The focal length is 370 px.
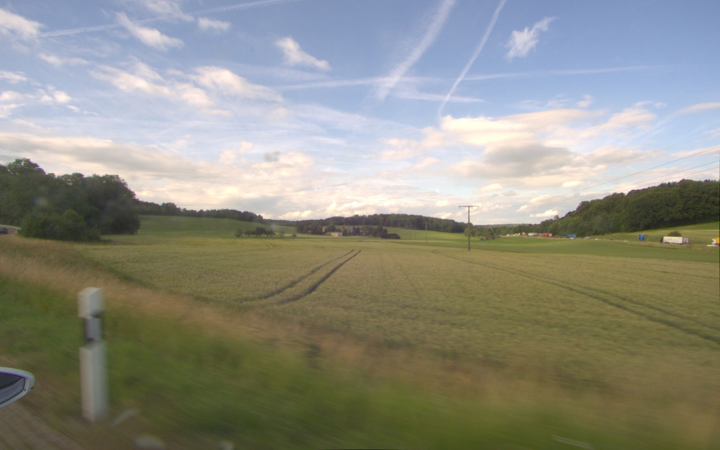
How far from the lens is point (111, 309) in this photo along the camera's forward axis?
701cm

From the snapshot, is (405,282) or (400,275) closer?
(405,282)

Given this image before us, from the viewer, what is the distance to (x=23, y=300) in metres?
8.61

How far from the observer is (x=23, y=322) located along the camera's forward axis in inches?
234

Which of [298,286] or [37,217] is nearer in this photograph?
[298,286]

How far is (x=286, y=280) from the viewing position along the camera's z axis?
2830 centimetres

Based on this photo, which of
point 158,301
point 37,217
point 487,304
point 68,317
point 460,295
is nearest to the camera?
point 158,301

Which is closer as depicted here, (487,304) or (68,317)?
(68,317)

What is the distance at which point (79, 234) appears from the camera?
78473 millimetres

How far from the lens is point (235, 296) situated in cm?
2214

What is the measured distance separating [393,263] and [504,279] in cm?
1919

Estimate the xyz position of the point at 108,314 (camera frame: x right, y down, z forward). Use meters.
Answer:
(-4.62, 1.45, 6.76)

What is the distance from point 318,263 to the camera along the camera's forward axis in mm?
43520

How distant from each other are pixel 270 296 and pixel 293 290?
2106 mm

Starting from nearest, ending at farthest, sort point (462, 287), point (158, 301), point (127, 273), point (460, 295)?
1. point (158, 301)
2. point (460, 295)
3. point (462, 287)
4. point (127, 273)

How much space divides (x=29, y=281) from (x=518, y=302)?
899 inches

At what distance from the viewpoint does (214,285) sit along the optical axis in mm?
25325

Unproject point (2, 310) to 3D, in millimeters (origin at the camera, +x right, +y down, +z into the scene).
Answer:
(-7012, 1477, 7207)

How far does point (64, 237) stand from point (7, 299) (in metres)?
79.9

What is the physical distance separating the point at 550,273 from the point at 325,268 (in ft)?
81.4

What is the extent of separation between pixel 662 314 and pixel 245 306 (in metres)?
23.3

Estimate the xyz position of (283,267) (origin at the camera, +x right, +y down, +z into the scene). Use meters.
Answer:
(-7.87, 3.52, 37.71)

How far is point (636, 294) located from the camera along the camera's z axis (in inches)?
1027
